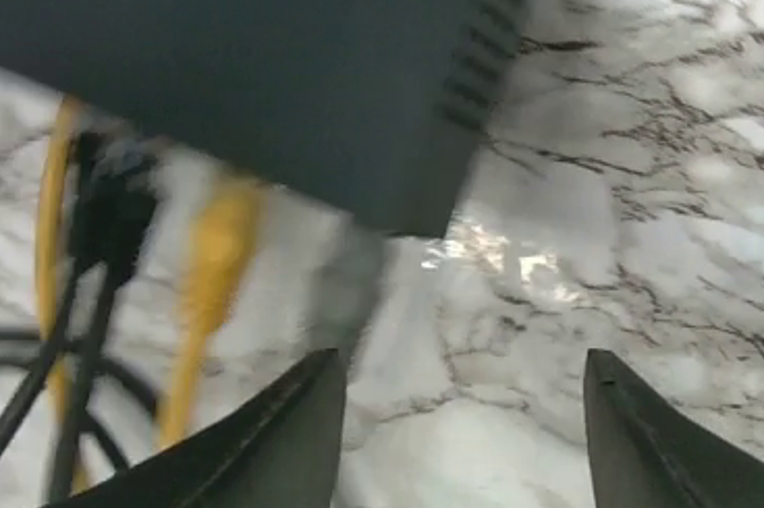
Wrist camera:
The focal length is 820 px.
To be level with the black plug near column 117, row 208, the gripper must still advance 8.5cm.
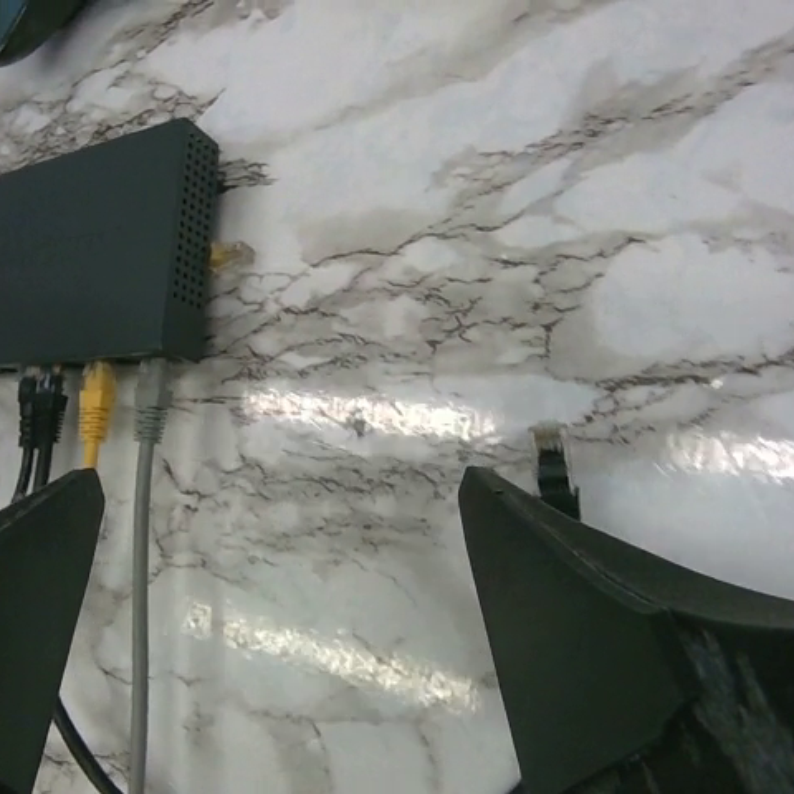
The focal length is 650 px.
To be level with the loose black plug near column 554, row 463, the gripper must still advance 3.3cm.
